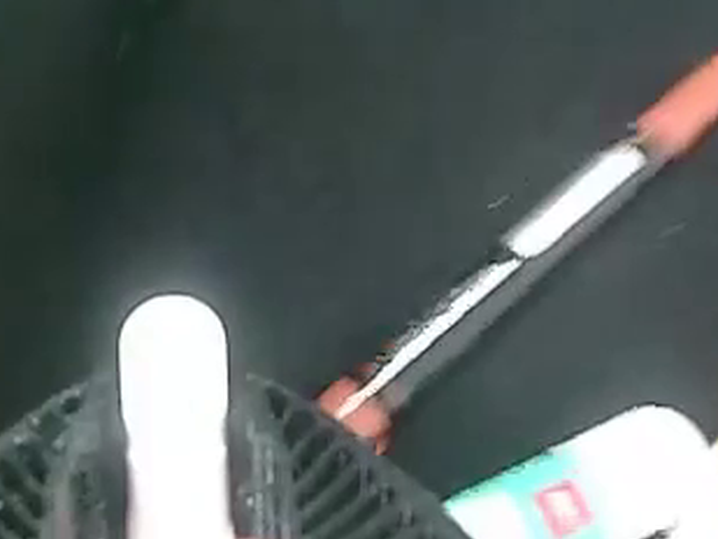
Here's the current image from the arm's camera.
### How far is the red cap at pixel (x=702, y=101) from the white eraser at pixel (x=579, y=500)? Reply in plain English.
Just about 8.5 cm.

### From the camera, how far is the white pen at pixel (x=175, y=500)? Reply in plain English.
That's 12.2 cm.

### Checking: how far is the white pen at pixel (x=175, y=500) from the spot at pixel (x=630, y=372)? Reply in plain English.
About 11.8 cm apart.

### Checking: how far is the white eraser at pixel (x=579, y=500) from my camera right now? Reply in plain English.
The camera is 19.2 cm from the white eraser at pixel (x=579, y=500).

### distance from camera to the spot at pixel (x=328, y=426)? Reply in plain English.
12.0 cm.

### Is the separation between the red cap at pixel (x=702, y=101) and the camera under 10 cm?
No

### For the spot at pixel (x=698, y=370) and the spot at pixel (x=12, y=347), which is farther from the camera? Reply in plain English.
Probably the spot at pixel (x=698, y=370).

